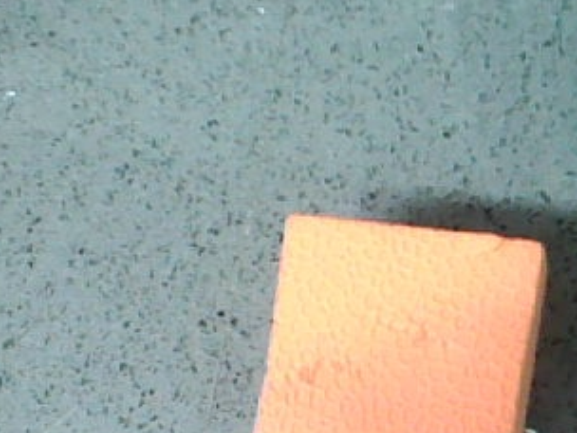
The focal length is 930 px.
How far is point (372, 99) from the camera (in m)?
0.286
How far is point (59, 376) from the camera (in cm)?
30.7
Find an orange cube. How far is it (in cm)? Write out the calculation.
Location: (405, 325)
Edge pixels: (273, 336), (530, 375)
Span in pixels = sqrt((530 - 273)**2 + (375 - 336)**2) = 260 px
Actual span ~ 5.9 cm
Distance from the camera = focal length * actual span / span in pixels = 930 * 5.9 / 260 = 21.1 cm
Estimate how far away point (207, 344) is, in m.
0.294
